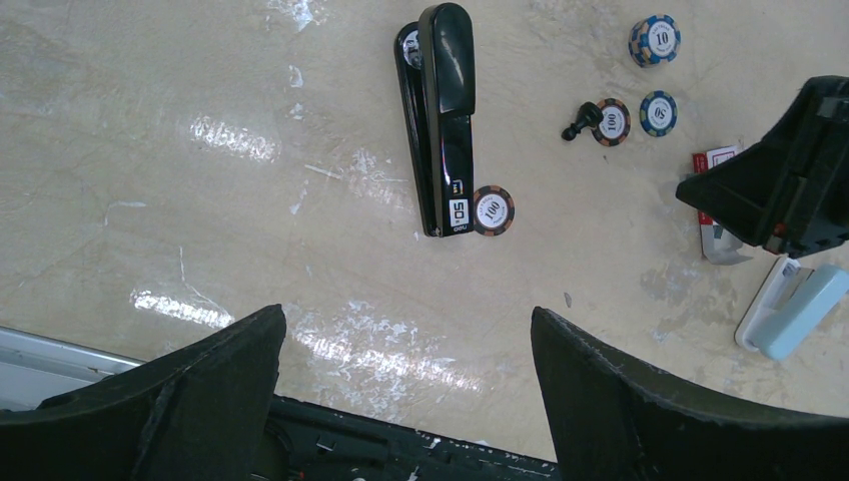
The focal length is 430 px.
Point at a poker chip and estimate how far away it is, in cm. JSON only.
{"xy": [494, 200], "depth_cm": 33.8}
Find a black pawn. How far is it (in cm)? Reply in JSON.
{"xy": [588, 119], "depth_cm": 34.3}
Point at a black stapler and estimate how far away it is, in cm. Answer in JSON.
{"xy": [435, 47], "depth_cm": 24.6}
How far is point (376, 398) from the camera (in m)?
0.329
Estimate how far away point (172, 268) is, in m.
0.278
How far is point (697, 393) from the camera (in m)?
0.077
